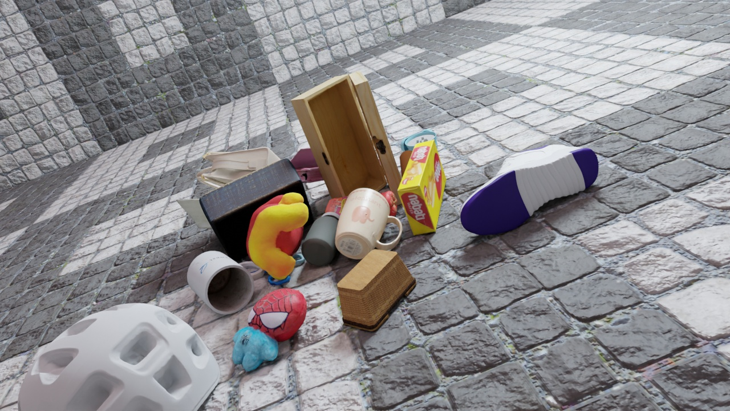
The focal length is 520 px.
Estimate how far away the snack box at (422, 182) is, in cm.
94.1
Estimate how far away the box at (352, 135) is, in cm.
103.4
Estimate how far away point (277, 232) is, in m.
0.840
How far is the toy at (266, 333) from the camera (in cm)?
74.2
